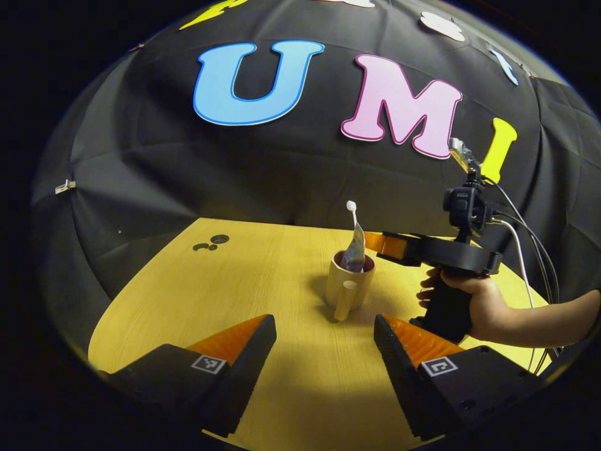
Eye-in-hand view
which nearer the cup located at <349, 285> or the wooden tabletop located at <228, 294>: cup
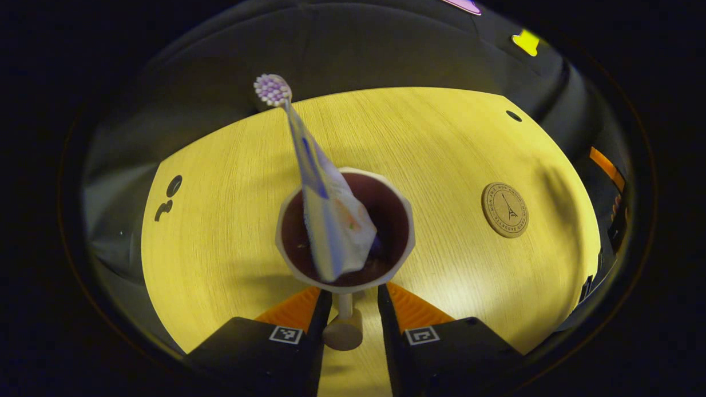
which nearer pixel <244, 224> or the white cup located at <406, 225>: white cup located at <406, 225>
